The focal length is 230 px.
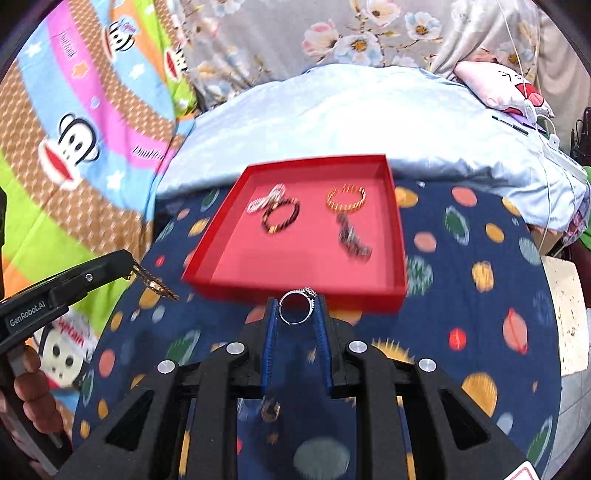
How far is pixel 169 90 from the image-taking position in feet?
2.04

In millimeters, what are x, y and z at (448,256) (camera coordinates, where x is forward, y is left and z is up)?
(236, -185, -9)

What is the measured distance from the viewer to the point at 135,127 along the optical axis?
20.19 inches

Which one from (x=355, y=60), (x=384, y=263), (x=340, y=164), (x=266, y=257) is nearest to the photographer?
(x=384, y=263)

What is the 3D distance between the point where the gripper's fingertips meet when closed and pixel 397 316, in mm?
133

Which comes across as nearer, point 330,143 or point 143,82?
point 330,143

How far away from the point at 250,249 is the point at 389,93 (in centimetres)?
69.9

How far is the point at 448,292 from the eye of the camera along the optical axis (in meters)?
0.21

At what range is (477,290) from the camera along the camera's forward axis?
19.8 cm

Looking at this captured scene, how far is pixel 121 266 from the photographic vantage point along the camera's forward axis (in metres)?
0.12

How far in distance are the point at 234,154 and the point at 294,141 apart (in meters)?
0.14

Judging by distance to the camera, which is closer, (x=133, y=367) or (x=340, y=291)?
(x=340, y=291)

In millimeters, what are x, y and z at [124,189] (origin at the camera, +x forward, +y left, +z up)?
(446, 439, 149)

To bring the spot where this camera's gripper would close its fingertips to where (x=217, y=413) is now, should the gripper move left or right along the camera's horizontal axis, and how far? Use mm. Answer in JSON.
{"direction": "left", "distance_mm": 23}

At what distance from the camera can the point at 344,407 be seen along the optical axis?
0.545 feet

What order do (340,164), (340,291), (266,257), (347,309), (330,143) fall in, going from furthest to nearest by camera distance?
(330,143), (340,164), (266,257), (347,309), (340,291)

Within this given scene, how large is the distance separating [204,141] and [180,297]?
0.48 metres

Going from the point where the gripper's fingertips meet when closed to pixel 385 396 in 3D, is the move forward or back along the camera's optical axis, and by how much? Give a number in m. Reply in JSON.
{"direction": "back", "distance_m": 0.076}

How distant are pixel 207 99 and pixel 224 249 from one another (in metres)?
1.03

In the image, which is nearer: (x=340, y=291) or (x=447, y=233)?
(x=340, y=291)

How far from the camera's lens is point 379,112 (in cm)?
48.2

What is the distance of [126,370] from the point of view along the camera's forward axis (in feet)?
0.74

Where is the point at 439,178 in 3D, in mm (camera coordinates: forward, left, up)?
(331, -250, 123)

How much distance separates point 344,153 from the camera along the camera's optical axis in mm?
367

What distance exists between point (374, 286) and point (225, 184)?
1.144 feet

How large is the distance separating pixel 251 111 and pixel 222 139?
0.24 m

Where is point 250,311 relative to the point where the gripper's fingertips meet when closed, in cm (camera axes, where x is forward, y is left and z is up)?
(12.3, 5.4, -3.6)
